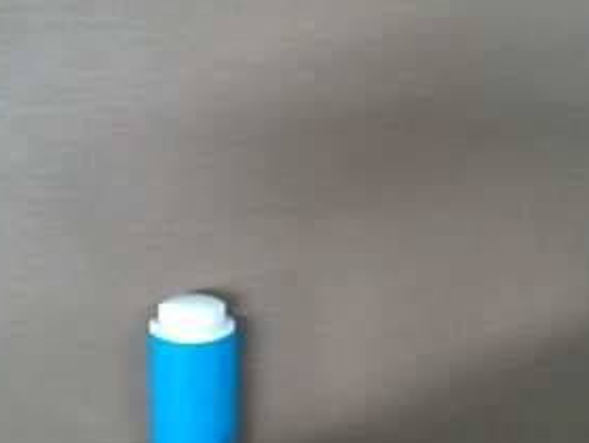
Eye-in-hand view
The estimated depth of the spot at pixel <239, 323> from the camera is 15.6 cm.
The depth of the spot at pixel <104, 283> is 15.6 cm.
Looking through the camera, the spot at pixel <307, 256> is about 15.4 cm away.
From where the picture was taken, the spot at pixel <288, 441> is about 16.0 cm away.
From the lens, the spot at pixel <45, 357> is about 15.9 cm away.
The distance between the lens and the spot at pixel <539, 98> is 14.9 cm.
